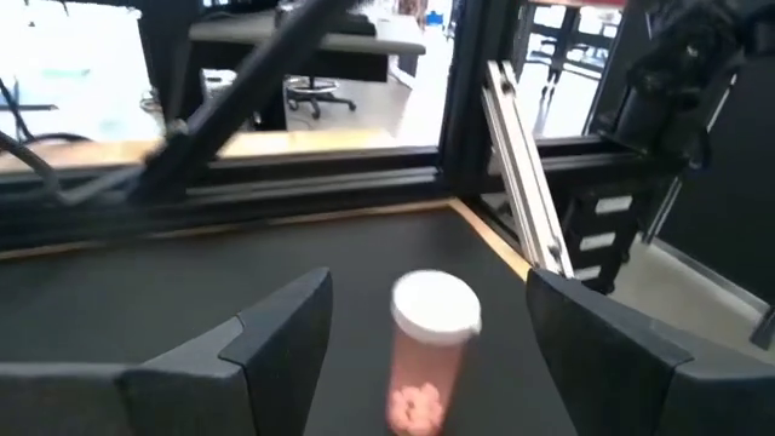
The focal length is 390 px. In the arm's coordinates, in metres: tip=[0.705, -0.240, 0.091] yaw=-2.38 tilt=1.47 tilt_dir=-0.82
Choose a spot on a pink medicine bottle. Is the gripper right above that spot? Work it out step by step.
Pink medicine bottle: pixel (431, 355)
Spot straight below the gripper: (421, 331)
Error right in the picture ≈ 0.004 m
Error up in the picture ≈ -0.001 m
Picture right, in the arm's axes = (cos(yaw), sin(yaw)) = (cos(-2.38), sin(-2.38)) = (-0.724, -0.690)
Picture up, in the arm's axes = (-sin(yaw), cos(yaw)) = (0.690, -0.724)
Move = error right * picture right + error up * picture up = 0.004 * (-0.724, -0.690) + (-0.001) * (0.690, -0.724) = (-0.004, -0.002) m
Goal = tip + move = (0.705, -0.240) + (-0.004, -0.002) = (0.701, -0.242) m
Length of the move = sqrt((-0.004)^2 + (-0.002)^2) = 0.004 m
Lined up (within 0.02 m)? 0.004 < 0.02, so yes
